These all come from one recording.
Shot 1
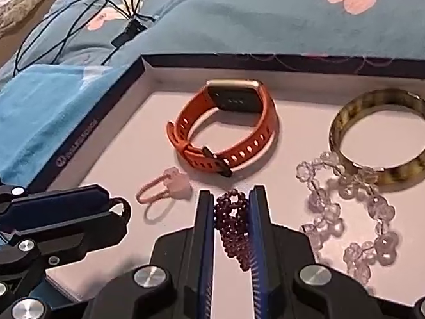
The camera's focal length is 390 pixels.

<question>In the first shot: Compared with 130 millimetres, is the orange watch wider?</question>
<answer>No</answer>
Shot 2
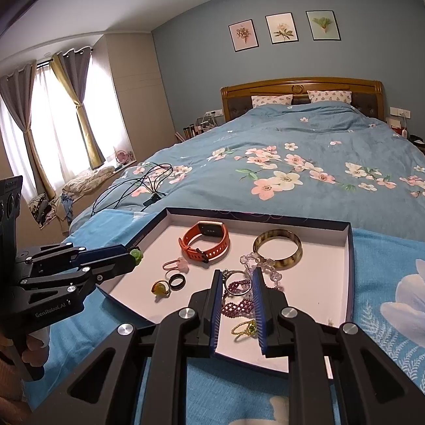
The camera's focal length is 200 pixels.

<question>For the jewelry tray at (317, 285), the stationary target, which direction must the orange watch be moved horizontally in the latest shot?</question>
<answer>Right</answer>
